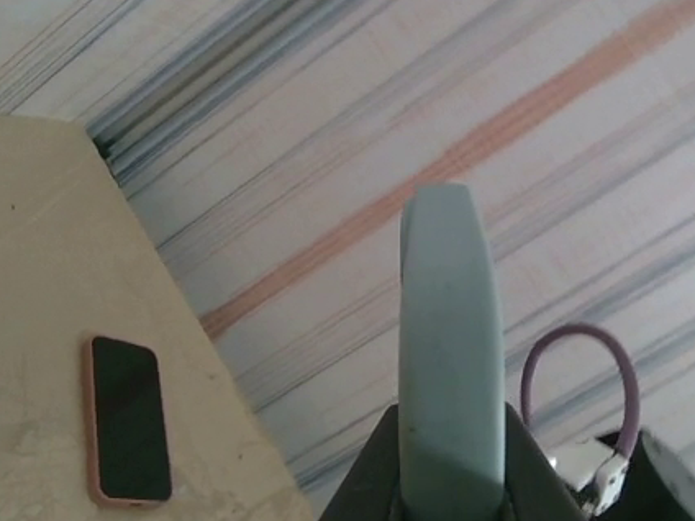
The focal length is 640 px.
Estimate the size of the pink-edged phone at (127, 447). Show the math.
Actual span ≈ 14.6 cm
Opposite edges: (122, 341), (131, 505)
Apparent span = sqrt((131 - 122)^2 + (505 - 341)^2) = 164 px
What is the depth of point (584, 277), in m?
0.710
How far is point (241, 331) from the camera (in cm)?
78.4
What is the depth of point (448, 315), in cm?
7.7
